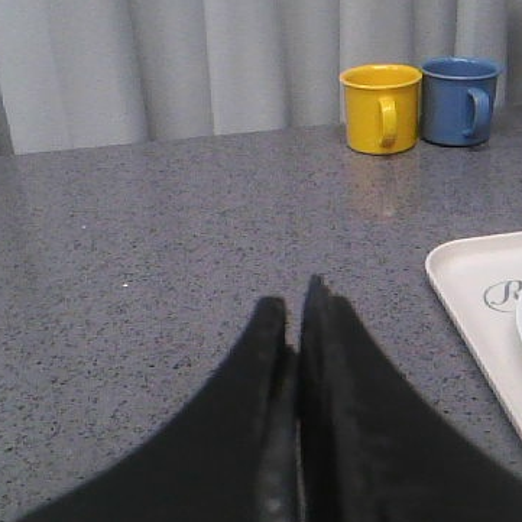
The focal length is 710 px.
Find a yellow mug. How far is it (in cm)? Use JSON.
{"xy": [381, 93], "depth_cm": 62.8}
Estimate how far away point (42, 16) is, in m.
0.657
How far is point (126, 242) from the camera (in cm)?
52.9
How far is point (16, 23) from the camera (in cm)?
65.5
